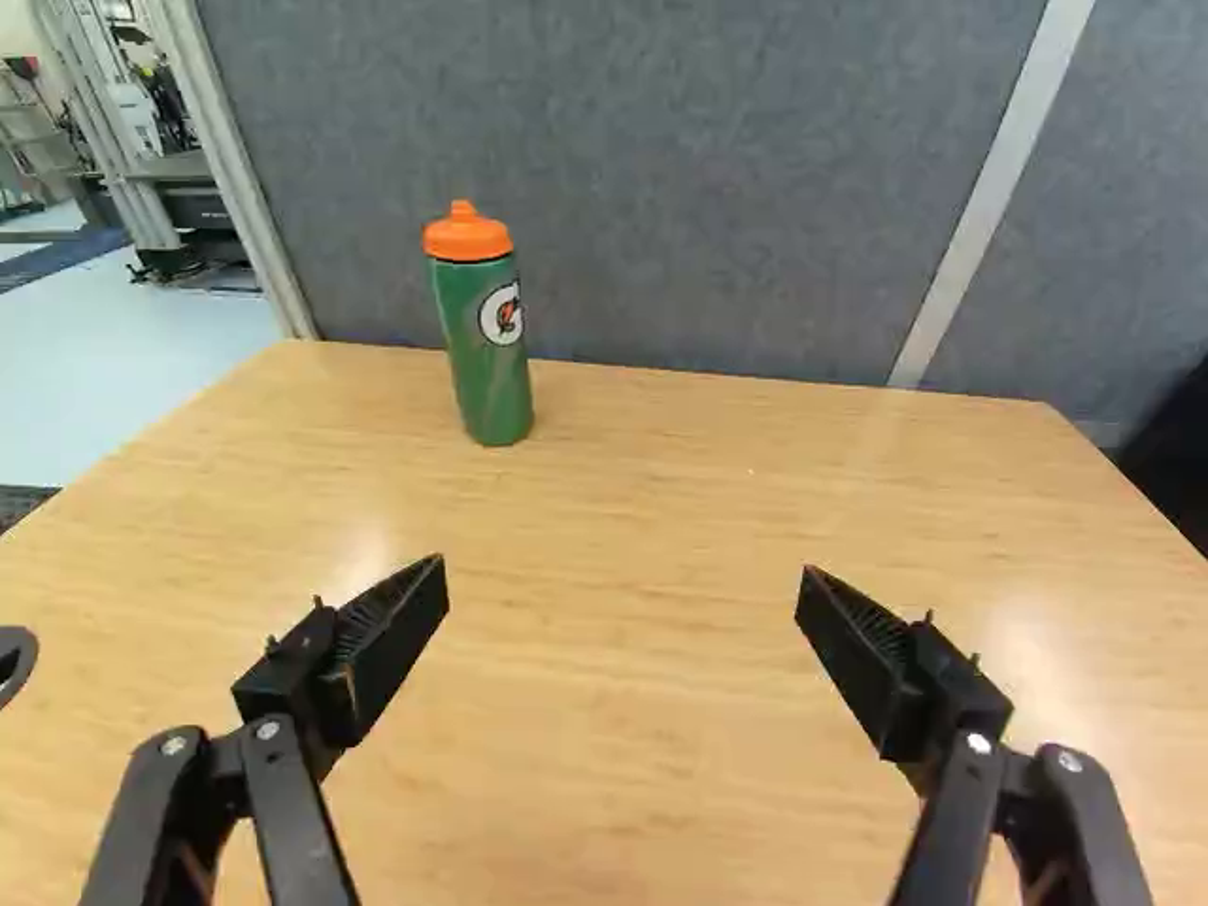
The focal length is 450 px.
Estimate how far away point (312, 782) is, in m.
0.09
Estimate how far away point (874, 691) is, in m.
0.13
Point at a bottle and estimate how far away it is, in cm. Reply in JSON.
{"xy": [487, 350], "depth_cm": 40.9}
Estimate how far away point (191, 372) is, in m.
1.87
